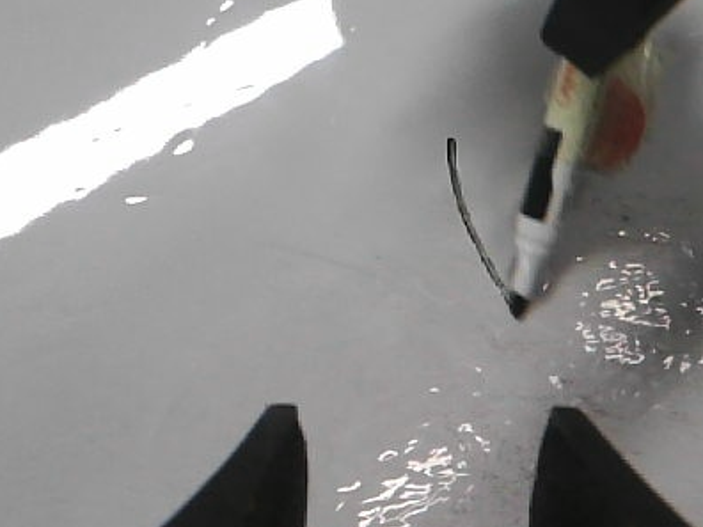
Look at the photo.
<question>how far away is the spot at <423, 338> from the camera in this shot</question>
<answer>Roughly 0.264 m.</answer>
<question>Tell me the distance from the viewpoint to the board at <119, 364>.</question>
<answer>Roughly 0.242 m.</answer>
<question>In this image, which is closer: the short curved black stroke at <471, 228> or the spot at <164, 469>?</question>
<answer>The spot at <164, 469>.</answer>
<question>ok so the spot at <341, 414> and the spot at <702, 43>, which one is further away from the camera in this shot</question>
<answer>The spot at <702, 43>.</answer>
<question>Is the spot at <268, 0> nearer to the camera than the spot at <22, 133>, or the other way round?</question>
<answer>The spot at <22, 133>.</answer>
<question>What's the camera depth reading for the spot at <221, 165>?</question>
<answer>Roughly 0.271 m.</answer>
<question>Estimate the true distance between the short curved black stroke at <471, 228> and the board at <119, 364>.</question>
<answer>Roughly 0.115 m.</answer>
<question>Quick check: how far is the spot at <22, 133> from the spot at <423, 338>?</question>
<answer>Roughly 0.130 m.</answer>
